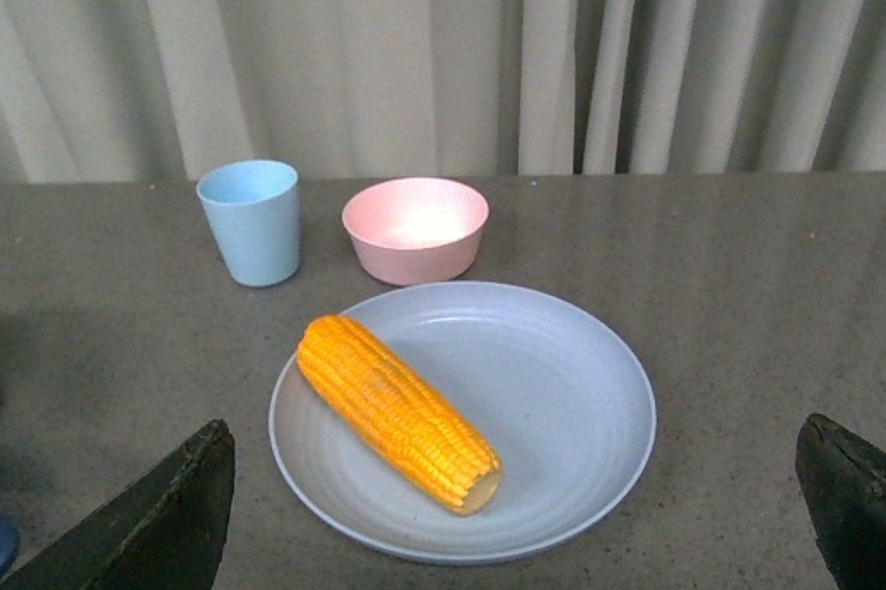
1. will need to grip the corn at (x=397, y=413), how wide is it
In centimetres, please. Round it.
5cm.
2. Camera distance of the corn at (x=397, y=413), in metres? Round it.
0.37m.
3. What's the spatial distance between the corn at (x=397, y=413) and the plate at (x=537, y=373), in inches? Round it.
5in.
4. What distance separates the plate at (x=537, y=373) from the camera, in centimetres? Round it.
46cm.
